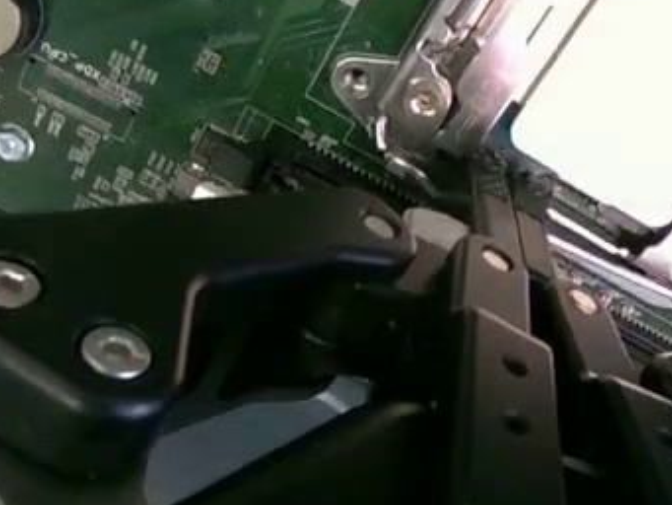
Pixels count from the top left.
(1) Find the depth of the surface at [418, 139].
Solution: 14.8cm.
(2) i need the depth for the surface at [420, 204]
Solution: 15.8cm.
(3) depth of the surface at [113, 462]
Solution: 7.2cm.
